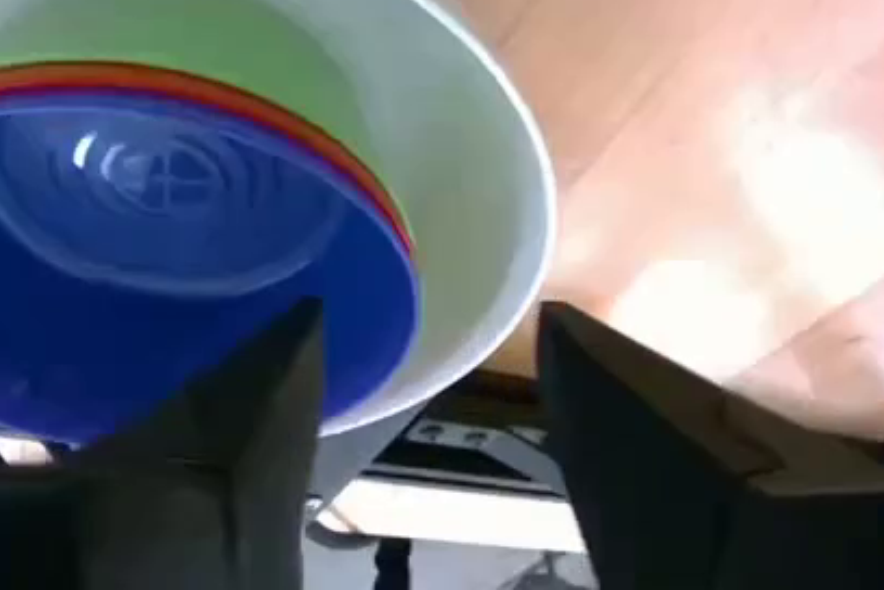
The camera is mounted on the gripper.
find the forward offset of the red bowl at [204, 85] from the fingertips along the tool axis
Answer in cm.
Approx. 1.7 centimeters.
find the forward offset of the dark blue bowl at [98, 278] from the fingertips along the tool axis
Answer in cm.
Approx. 5.7 centimeters.
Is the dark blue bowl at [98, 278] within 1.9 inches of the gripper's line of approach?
No.
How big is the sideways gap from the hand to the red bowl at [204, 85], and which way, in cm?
3.6 centimeters left.
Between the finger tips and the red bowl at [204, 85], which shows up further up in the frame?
The red bowl at [204, 85].
